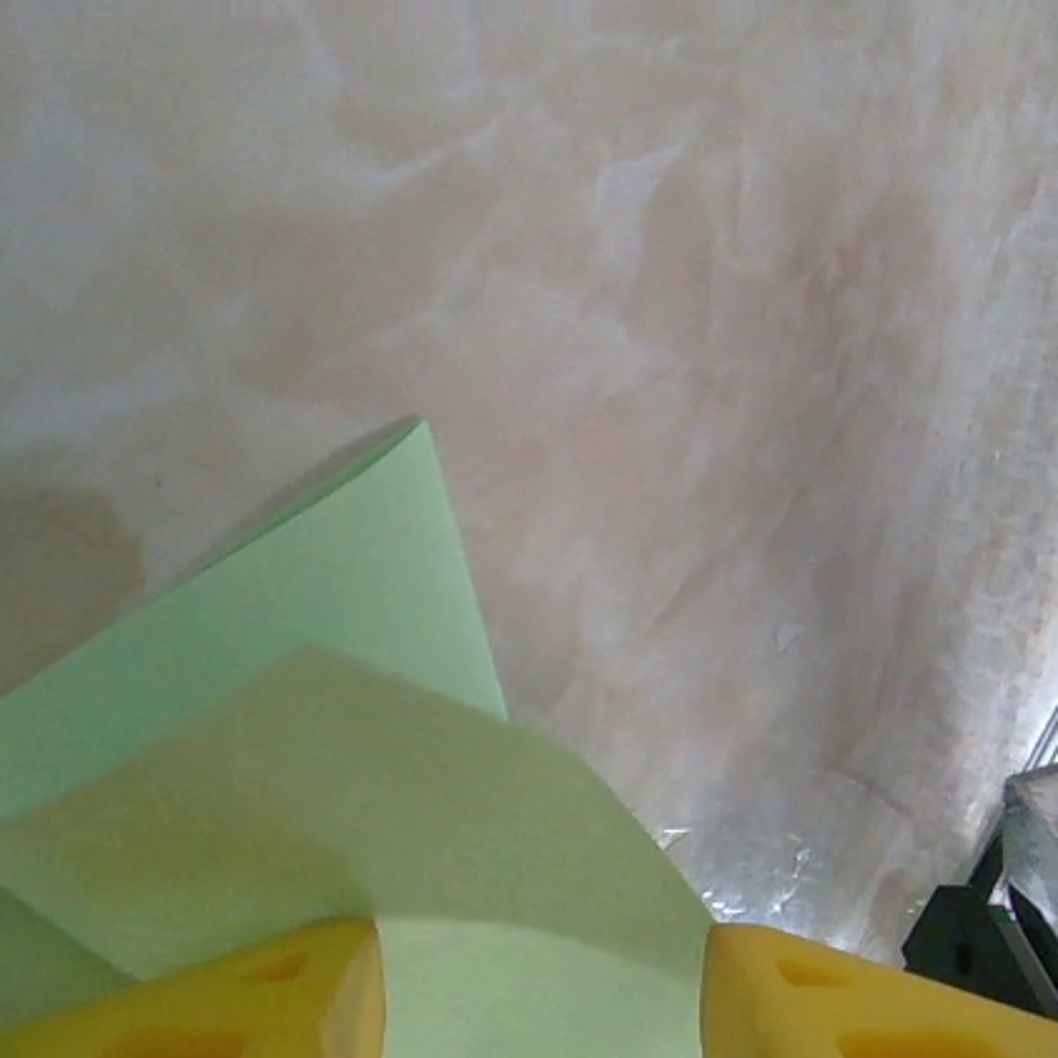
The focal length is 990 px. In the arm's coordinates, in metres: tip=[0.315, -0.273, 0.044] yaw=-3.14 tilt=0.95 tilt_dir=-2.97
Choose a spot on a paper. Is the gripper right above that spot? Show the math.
Paper: at (317, 753)
Going straight down, the gripper lands at: (436, 918)
Gap right in the image: about -0.009 m
Gap up in the image: about 0.020 m
Image right, in the arm's axes = (cos(yaw), sin(yaw)) = (cos(-3.14), sin(-3.14)) = (-1.000, -0.002)
Image up, in the arm's axes = (-sin(yaw), cos(yaw)) = (0.002, -1.000)
Move = gap right * image right + gap up * image up = -0.009 * (-1.000, -0.002) + 0.020 * (0.002, -1.000) = (0.009, -0.020) m
Goal = tip + move = (0.315, -0.273) + (0.009, -0.020) = (0.324, -0.293) m
Length of the move = sqrt(0.009^2 + (-0.020)^2) = 0.022 m
Lined up (within 0.02 m)? 0.022 >= 0.02, so no
